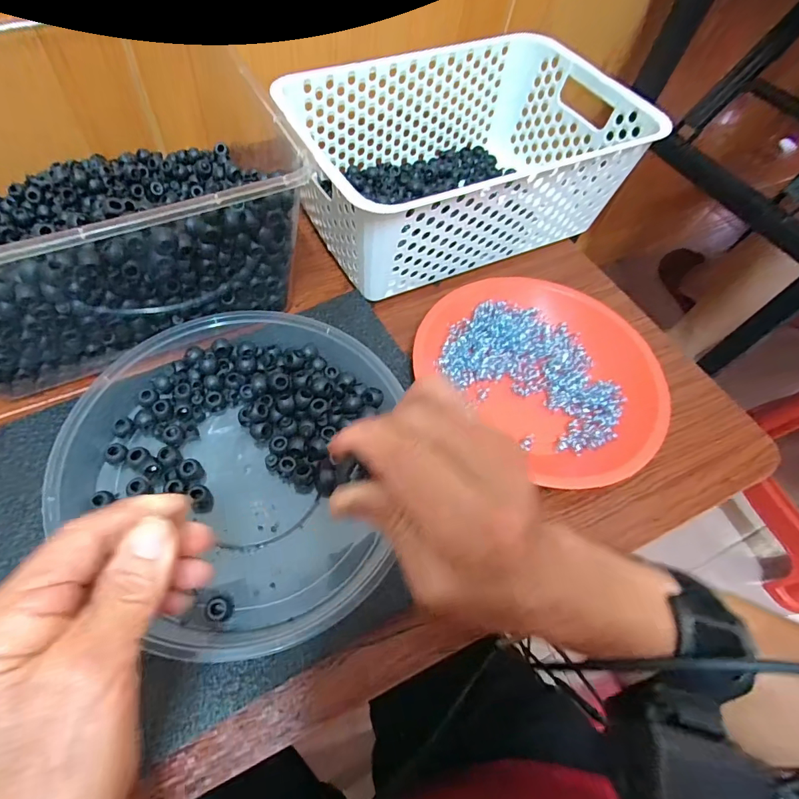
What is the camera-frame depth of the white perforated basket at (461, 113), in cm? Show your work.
Edges: (312, 225), (670, 120)
Actual span across the line of sight ≈ 36.2 cm
Span in pixels = sqrt((670 - 312)^2 + (225 - 120)^2) = 373 px
Focal length ≈ 450 px
Depth = focal length * actual span / span in pixels = 450 * 36.2 / 373 = 43.7 cm
